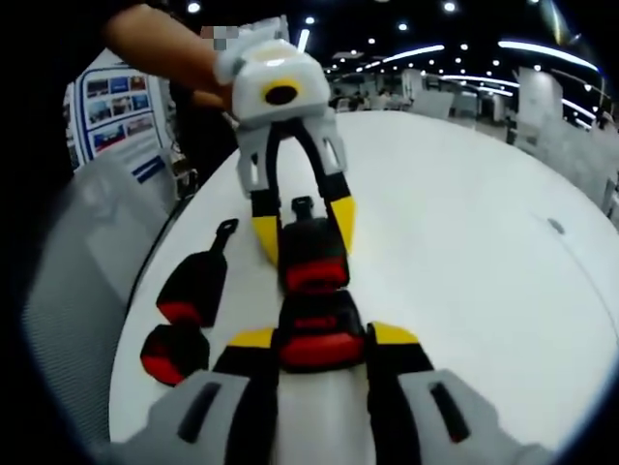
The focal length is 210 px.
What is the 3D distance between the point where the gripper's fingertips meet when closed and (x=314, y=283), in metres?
0.035

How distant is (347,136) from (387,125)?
29.3 cm

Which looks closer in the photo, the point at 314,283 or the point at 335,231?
the point at 314,283

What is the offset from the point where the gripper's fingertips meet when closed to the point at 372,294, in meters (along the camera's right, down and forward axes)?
(0.039, -0.017, 0.025)

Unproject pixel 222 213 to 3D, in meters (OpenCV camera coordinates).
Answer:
(-0.147, -0.036, 0.292)

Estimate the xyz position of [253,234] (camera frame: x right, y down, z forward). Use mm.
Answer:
(-75, -3, 234)

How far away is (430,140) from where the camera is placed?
512 mm

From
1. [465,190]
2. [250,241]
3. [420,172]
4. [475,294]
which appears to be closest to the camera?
[475,294]

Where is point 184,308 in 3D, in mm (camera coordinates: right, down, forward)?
(-99, 53, 121)

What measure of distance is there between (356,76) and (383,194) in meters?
6.487

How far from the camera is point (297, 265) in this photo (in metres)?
0.144

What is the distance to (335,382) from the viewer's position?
102 millimetres

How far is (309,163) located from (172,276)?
13.79 inches

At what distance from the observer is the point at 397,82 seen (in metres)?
4.314

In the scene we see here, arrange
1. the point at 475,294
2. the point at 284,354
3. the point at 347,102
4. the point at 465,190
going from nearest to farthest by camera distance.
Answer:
the point at 284,354 → the point at 475,294 → the point at 465,190 → the point at 347,102

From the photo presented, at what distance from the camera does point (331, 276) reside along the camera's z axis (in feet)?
0.470

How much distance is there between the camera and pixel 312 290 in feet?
0.448

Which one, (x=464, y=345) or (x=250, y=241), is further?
(x=250, y=241)

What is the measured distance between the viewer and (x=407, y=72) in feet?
13.012

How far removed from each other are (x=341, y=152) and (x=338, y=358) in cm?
15.8

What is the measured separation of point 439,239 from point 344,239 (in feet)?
0.341

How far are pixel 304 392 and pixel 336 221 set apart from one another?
13.4 centimetres

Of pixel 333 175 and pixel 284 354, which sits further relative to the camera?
pixel 333 175

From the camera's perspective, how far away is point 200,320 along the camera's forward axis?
0.126m

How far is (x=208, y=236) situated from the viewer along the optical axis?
24.6 cm

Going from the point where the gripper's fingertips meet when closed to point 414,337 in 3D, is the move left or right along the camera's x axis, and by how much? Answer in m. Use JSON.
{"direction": "right", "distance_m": 0.043}

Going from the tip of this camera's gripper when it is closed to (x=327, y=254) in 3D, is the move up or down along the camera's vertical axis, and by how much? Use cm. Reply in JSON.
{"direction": "up", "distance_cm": 4.9}
